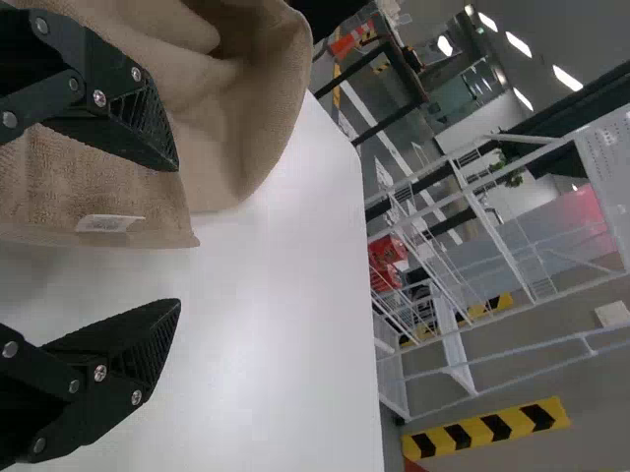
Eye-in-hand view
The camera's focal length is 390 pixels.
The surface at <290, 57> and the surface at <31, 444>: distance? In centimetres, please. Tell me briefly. The surface at <290, 57> and the surface at <31, 444> sit about 33.6 centimetres from each other.
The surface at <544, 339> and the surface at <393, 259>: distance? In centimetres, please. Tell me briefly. The surface at <544, 339> and the surface at <393, 259> sit about 99.0 centimetres from each other.
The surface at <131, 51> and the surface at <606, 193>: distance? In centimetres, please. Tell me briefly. The surface at <131, 51> and the surface at <606, 193> sit about 145.1 centimetres from each other.
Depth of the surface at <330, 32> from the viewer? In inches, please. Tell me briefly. The surface at <330, 32> is at a depth of 80.4 inches.
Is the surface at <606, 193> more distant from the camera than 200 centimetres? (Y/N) N
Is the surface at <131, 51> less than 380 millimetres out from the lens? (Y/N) Y
